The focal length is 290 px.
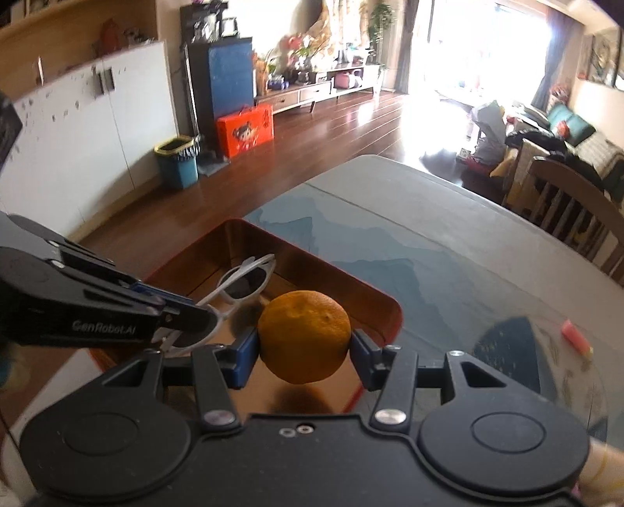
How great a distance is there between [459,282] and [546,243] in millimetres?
241

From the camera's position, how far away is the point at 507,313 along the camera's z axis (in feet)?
0.901

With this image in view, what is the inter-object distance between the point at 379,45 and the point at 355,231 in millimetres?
4321

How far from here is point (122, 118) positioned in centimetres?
123.8

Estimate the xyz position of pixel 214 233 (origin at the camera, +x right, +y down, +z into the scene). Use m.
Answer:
(-0.084, -0.032, 0.262)

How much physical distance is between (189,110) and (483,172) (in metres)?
2.218

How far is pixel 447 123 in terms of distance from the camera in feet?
8.519

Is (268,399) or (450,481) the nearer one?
(450,481)

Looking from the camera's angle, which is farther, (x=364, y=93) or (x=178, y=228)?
(x=364, y=93)

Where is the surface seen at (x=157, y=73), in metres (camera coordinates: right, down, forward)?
(-0.852, -1.126, 1.248)

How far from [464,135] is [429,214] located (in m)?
2.705

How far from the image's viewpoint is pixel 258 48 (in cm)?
204.8

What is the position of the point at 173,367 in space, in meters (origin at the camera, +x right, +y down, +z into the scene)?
(-0.043, 0.033, 0.085)

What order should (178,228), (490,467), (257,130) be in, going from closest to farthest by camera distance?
(490,467) < (178,228) < (257,130)

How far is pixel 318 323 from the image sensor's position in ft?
0.410

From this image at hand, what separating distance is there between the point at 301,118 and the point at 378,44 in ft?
6.834

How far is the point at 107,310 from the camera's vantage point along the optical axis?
0.091 metres

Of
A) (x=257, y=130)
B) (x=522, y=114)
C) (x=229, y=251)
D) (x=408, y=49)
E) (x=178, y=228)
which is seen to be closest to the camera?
(x=229, y=251)

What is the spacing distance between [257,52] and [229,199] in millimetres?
1598

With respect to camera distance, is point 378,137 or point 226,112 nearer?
point 226,112

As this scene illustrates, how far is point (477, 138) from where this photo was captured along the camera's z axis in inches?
82.19

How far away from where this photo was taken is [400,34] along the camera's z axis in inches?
119.82

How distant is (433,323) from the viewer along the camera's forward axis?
10.58 inches
